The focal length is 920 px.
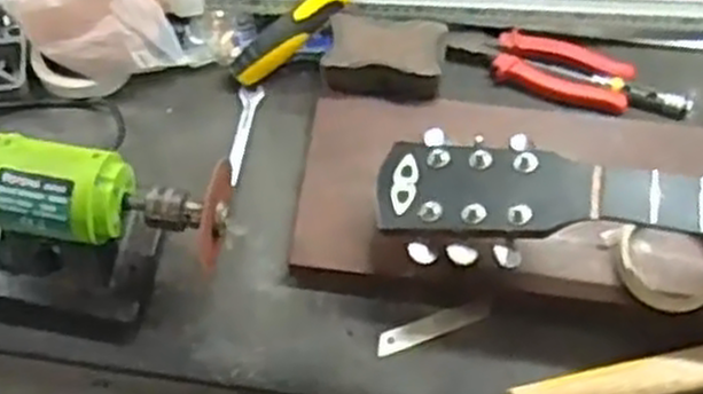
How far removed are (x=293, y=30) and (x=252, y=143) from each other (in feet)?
0.354

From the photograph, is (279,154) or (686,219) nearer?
(686,219)

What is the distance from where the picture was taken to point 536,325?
2.496 feet

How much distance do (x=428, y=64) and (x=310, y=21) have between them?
11.2 cm

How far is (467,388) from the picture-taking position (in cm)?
73.0

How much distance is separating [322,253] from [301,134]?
4.59 inches

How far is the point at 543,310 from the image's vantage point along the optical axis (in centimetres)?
76.0

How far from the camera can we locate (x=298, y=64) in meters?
0.856

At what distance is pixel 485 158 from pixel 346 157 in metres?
0.145

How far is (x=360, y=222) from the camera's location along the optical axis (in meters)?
0.776

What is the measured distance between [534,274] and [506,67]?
20.4 cm

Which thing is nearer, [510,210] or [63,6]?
[510,210]

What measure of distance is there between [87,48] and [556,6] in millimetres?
427

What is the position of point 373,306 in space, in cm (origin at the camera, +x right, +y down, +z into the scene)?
(1.8, 9.0, 75.9)

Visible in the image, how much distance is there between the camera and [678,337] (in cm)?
74.0

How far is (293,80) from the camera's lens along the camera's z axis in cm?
84.8

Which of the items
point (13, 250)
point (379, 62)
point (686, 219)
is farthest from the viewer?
point (379, 62)

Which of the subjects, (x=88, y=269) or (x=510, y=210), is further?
(x=88, y=269)

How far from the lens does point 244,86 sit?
85.5 centimetres

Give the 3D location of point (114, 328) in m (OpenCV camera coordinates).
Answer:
(-0.195, 0.108, 0.752)

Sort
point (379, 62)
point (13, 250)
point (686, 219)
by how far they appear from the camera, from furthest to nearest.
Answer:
point (379, 62), point (13, 250), point (686, 219)

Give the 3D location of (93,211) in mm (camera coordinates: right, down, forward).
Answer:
(-191, 11, 678)

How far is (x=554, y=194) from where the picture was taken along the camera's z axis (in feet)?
2.210
